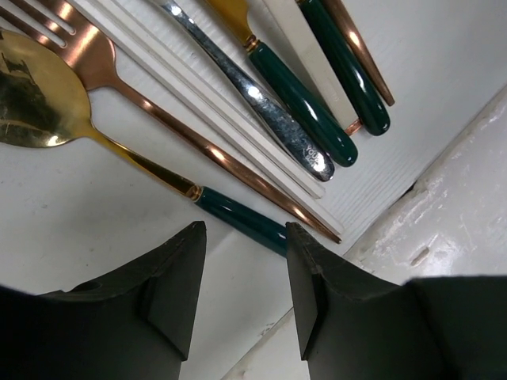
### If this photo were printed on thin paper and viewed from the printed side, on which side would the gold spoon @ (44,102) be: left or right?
Left

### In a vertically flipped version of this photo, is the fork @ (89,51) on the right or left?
Left

